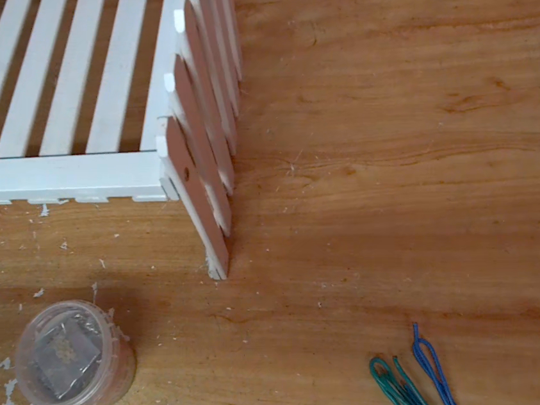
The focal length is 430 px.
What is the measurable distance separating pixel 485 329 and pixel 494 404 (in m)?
0.046

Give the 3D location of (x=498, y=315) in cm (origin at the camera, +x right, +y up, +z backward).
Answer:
(15.5, -7.5, -31.0)

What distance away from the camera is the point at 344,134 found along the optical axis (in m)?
0.390

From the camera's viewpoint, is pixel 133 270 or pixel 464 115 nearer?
pixel 133 270

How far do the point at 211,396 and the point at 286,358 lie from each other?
0.201 ft

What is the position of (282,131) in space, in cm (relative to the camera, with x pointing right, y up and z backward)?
(0.8, 5.7, -39.8)

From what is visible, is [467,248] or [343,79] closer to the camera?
[467,248]

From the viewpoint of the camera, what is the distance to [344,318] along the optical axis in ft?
1.042

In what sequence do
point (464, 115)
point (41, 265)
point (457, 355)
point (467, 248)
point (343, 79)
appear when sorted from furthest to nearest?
point (343, 79), point (464, 115), point (41, 265), point (467, 248), point (457, 355)

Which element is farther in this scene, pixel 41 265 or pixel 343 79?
pixel 343 79

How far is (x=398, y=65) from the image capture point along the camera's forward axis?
1.369ft

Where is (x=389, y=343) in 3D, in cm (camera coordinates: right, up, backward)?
(8.3, -9.4, -30.7)

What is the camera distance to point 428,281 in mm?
325

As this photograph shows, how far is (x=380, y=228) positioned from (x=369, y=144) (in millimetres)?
73

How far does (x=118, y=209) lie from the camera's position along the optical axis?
378 millimetres

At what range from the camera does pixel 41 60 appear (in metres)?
0.283

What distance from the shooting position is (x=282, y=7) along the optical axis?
1.528ft

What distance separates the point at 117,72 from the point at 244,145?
147 mm

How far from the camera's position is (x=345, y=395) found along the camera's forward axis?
0.293m

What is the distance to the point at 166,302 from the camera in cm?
33.4

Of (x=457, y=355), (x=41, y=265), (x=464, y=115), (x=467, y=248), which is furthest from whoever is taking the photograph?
(x=464, y=115)

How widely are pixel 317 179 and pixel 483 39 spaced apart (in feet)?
0.620

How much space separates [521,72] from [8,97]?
1.356 ft
